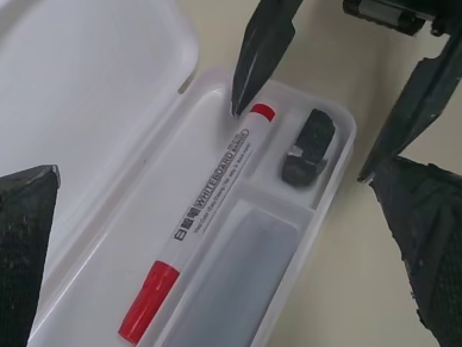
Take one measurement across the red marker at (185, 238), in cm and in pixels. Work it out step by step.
True size ≈ 13.5 cm
Edges: (124, 338), (268, 106)
Size in the image = √((268 - 124)² + (338 - 106)²) = 273 px
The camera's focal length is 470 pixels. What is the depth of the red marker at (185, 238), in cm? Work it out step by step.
Depth = focal length · true size / size in the image = 470 · 13.5 / 273 = 23.2 cm
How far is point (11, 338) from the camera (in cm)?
7.4
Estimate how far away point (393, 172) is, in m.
0.096
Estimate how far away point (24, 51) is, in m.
0.196
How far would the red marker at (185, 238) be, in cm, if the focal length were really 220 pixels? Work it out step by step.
Depth = focal length · true size / size in the image = 220 · 13.5 / 273 = 10.9 cm
